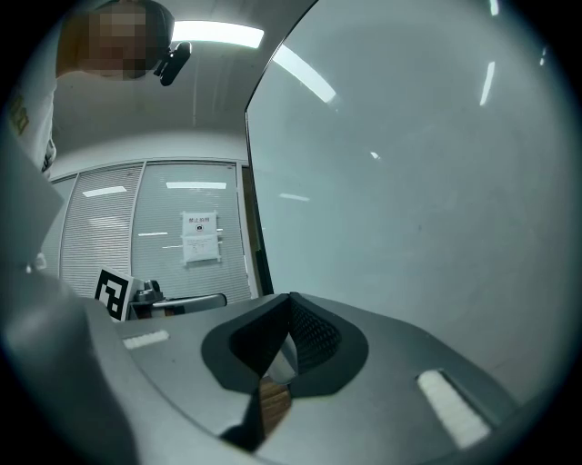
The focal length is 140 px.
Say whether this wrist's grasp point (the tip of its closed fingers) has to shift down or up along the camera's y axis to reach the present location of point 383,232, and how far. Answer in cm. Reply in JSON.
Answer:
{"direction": "up", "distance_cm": 5.1}

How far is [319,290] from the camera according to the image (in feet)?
0.58

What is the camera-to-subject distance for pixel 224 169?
142.2cm

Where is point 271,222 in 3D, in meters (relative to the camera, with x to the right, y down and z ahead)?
(-0.041, -0.016, 0.279)

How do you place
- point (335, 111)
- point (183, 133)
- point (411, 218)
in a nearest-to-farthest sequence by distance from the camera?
point (411, 218) < point (335, 111) < point (183, 133)

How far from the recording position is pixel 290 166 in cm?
21.6

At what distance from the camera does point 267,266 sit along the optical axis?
303 millimetres

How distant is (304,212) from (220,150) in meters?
1.82

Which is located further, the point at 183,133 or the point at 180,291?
the point at 183,133

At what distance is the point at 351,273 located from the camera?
0.14 meters

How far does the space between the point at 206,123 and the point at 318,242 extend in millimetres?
2326

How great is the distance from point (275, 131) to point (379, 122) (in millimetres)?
222

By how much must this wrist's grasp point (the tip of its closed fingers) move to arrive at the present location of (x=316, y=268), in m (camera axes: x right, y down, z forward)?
(0.041, -0.001, 0.075)

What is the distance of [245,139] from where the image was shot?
5.496 ft

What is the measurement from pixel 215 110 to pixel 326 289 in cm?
262.1

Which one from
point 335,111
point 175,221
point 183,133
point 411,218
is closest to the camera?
point 411,218

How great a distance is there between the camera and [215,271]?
3.611 feet

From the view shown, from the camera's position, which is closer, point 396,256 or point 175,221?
point 396,256

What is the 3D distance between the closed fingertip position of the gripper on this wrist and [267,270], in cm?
20.5

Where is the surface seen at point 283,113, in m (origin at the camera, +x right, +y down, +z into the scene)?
(-0.016, -0.232, 0.224)

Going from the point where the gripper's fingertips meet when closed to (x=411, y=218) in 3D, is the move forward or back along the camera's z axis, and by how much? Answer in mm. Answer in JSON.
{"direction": "back", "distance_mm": 18}

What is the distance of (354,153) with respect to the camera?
0.12m

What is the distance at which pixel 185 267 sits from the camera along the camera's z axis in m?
0.99

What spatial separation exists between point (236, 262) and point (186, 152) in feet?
4.61

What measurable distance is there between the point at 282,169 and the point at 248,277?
3.897 ft

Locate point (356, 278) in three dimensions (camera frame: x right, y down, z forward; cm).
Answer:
(6.8, 5.1, 13.3)

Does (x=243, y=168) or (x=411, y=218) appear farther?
(x=243, y=168)
